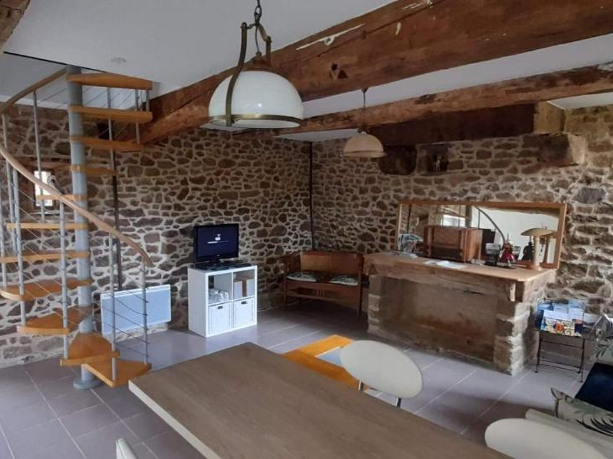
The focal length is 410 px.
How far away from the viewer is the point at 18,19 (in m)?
1.46

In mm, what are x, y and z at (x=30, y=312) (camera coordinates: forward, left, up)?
(3837, 2410, -728)

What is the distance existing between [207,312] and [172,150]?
5.82 ft

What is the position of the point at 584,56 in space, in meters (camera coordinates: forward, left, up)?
(2.00, -1.45, 0.90)

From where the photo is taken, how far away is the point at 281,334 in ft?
14.7

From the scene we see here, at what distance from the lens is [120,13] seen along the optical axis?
1.84 metres

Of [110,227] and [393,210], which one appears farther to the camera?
[393,210]

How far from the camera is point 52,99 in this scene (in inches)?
147

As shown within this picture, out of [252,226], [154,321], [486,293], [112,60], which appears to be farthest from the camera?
[252,226]

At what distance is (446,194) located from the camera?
13.8ft

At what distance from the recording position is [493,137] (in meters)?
3.59

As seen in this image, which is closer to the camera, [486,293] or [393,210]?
[486,293]

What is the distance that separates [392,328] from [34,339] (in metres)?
3.39

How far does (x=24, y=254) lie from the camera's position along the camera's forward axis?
3.09 metres

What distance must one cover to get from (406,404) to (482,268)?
1433mm

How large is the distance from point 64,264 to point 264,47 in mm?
2009

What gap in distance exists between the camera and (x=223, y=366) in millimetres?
2076

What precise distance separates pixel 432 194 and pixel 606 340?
2.22 m

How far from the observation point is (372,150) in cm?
308

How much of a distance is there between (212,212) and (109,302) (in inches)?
55.9

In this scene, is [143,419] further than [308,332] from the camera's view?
No

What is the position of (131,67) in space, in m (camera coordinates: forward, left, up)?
(2.63, 1.07, 1.00)

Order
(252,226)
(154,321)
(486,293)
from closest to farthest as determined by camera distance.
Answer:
1. (486,293)
2. (154,321)
3. (252,226)
